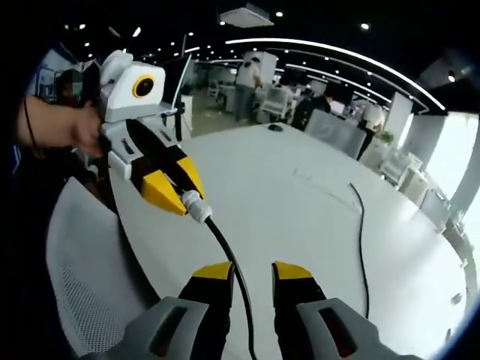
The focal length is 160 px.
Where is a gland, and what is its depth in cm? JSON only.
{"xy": [197, 207], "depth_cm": 13.3}
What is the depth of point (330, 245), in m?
0.344
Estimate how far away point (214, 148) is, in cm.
63.2
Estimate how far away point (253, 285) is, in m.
0.250
